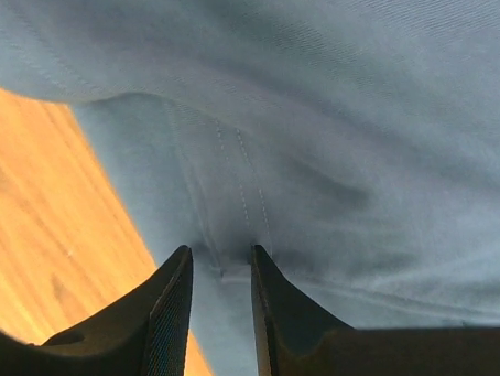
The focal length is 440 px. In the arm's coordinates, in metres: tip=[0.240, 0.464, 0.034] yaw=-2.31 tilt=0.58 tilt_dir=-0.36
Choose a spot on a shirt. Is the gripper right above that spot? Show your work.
Shirt: pixel (377, 97)
Spot straight below the gripper: (225, 248)
Gap right in the picture ≈ 0.046 m
Gap up in the picture ≈ 0.053 m
Picture right, in the arm's axes = (cos(yaw), sin(yaw)) = (cos(-2.31), sin(-2.31)) = (-0.674, -0.739)
Picture up, in the arm's axes = (-sin(yaw), cos(yaw)) = (0.739, -0.674)
Move = gap right * picture right + gap up * picture up = 0.046 * (-0.674, -0.739) + 0.053 * (0.739, -0.674) = (0.008, -0.070) m
New position = tip + move = (0.240, 0.464) + (0.008, -0.070) = (0.248, 0.394) m
Length of the move = sqrt(0.008^2 + (-0.070)^2) = 0.070 m
Lined up (within 0.02 m)? 0.070 >= 0.02, so no
